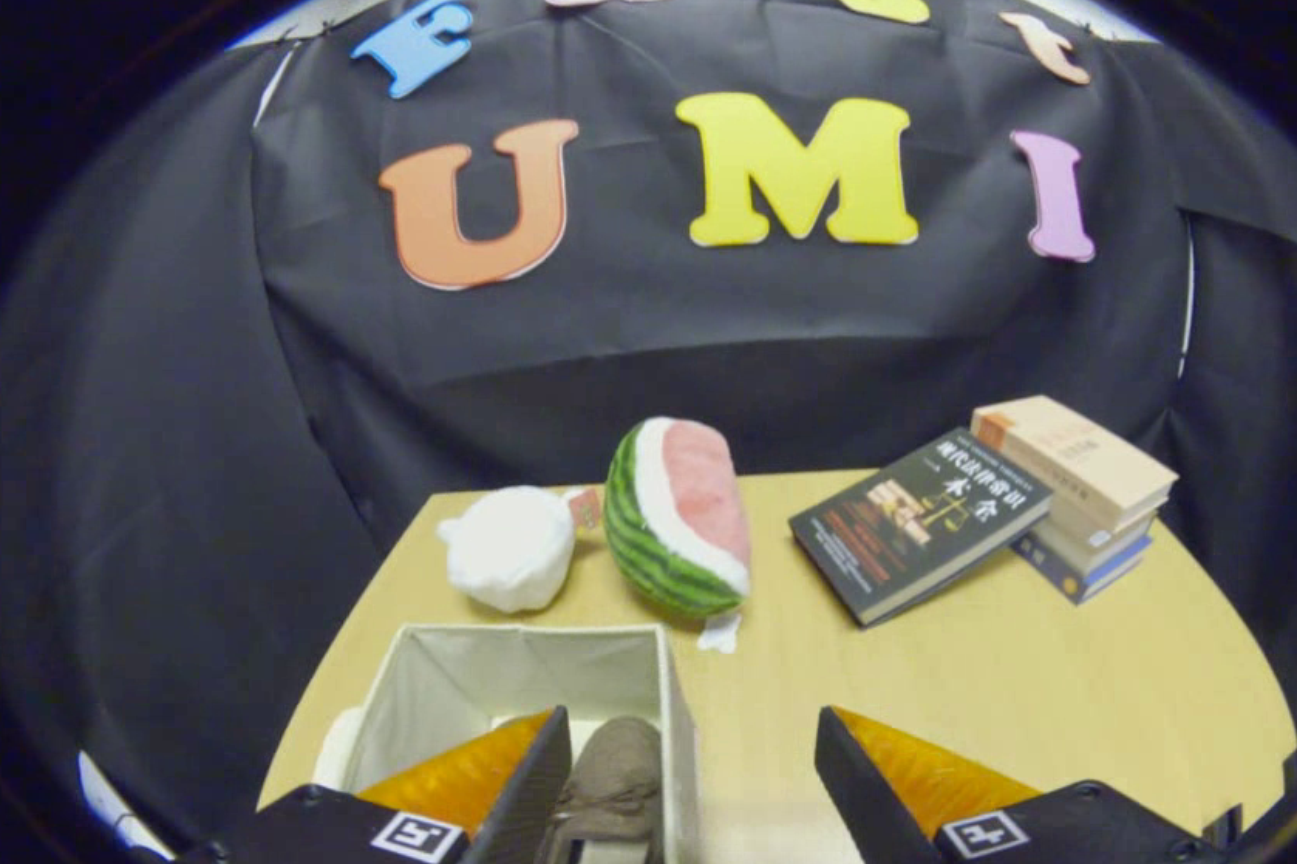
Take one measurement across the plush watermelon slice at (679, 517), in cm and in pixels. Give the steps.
Actual size ≈ 13.7 cm
Edge pixels: (605, 517), (745, 517)
Size in the image = 745 - 605 = 140 px
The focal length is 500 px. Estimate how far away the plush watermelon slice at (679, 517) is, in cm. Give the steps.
Depth = focal length × actual size / size in the image = 500 × 13.7 / 140 = 48.9 cm
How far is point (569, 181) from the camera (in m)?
0.562
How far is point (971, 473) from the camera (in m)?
0.518
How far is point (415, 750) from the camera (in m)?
0.262
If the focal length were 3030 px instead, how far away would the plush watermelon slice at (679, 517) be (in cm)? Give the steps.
Depth = focal length × actual size / size in the image = 3030 × 13.7 / 140 = 296.5 cm
